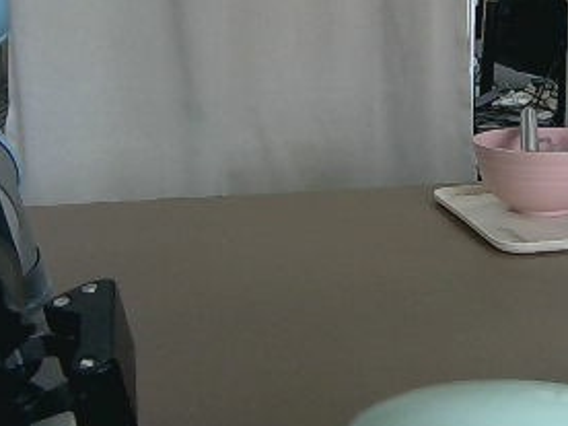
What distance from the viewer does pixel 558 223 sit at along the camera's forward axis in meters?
1.195

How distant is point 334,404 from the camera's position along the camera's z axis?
2.437ft

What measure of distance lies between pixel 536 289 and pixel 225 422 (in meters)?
0.396

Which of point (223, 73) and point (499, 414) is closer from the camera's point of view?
point (499, 414)

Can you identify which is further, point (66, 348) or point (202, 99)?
point (202, 99)

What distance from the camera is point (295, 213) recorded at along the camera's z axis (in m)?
1.312

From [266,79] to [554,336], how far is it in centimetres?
120.9

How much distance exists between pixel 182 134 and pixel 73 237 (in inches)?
29.53

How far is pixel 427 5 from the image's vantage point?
6.388 feet

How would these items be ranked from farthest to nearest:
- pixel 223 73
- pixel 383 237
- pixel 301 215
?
pixel 223 73, pixel 301 215, pixel 383 237

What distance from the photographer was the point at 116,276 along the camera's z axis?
3.518 feet

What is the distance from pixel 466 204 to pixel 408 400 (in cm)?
119.0

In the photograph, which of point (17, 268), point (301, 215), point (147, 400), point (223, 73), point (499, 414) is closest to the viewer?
point (499, 414)

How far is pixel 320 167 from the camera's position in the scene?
2.010m

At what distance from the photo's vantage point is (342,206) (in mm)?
1341

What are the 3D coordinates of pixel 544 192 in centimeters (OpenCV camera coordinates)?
(33.4, -2.5, 119.7)

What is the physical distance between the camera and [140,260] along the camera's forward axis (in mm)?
1128

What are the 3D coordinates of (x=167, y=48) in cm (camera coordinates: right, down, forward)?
(-22.9, -32.8, 191.9)

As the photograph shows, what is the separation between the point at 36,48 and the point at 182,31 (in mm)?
276

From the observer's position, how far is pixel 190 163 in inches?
77.84

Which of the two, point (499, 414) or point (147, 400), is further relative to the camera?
point (147, 400)

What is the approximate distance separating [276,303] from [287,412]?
239 mm

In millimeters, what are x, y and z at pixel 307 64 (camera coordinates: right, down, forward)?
(48, -306, 1961)
